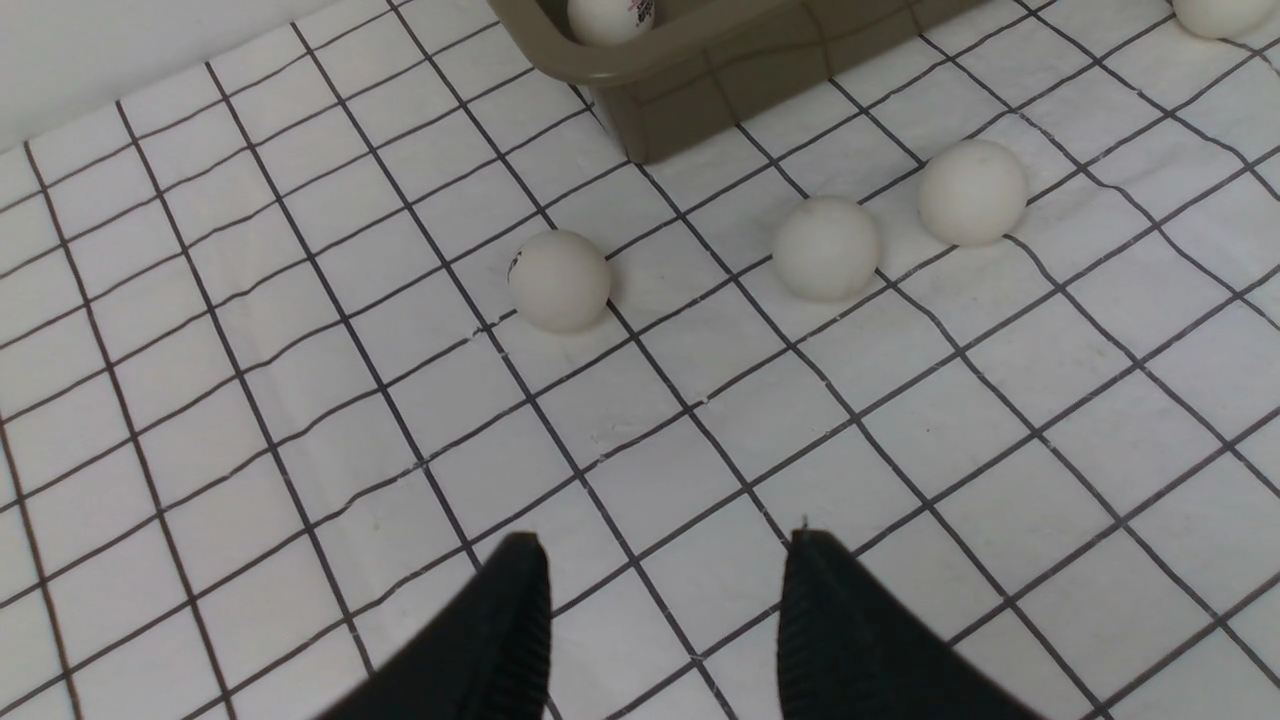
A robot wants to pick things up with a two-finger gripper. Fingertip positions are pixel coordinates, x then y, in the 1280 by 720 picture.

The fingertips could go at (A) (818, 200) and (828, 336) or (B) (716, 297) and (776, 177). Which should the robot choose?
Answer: A

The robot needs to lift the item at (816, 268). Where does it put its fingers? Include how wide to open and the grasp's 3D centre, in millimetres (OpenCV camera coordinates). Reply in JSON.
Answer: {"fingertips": [[730, 276], [921, 255]], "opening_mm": 74, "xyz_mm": [71, -42, 354]}

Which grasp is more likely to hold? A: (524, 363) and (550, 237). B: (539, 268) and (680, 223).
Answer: A

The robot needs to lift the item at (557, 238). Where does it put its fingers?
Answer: [[492, 323], [637, 274]]

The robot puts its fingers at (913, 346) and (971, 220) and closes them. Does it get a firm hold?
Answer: No

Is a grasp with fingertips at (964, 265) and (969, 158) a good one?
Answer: Yes

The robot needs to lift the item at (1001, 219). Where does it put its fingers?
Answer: [[881, 231], [1053, 187]]

